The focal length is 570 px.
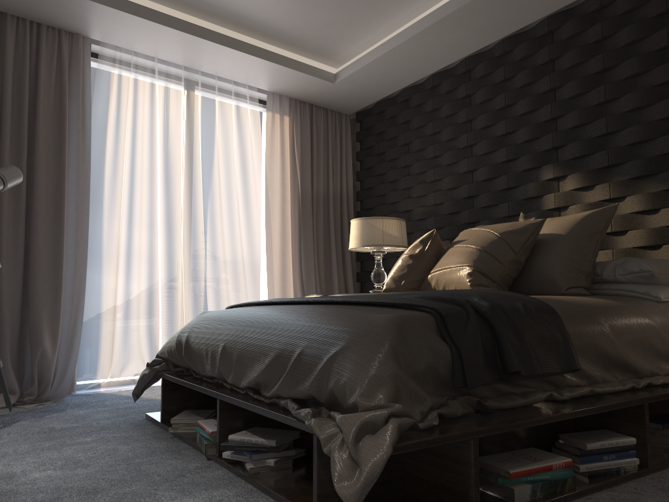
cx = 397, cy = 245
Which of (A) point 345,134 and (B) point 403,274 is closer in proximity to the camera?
(B) point 403,274

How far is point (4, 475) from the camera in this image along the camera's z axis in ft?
6.71

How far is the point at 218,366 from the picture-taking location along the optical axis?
7.50ft

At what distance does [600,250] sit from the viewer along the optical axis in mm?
3460

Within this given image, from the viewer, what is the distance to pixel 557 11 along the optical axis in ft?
12.8

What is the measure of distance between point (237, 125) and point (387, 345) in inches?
153

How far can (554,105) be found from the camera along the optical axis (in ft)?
12.3

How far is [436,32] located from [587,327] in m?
2.68

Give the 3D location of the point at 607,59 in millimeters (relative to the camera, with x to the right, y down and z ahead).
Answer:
(1265, -1114, 3455)

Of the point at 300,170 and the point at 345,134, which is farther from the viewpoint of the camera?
the point at 345,134

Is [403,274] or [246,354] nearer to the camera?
[246,354]

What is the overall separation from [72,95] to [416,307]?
11.2ft

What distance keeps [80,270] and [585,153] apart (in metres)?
3.41

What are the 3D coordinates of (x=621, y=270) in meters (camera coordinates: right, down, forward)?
(1.11, 0.13, 2.84)

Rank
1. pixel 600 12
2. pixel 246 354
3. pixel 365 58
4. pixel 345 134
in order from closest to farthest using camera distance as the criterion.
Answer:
pixel 246 354 → pixel 600 12 → pixel 365 58 → pixel 345 134

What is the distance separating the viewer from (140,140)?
14.2 ft

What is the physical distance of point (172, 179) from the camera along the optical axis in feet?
14.6

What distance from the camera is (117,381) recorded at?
13.5ft

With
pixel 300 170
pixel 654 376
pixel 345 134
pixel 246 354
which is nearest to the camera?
pixel 246 354

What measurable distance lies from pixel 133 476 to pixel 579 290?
2025 mm

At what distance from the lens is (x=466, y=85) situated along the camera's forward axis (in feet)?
14.6

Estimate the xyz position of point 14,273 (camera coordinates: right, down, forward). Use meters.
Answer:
(-2.39, 0.18, 3.59)

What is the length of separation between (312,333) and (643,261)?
1.77 m
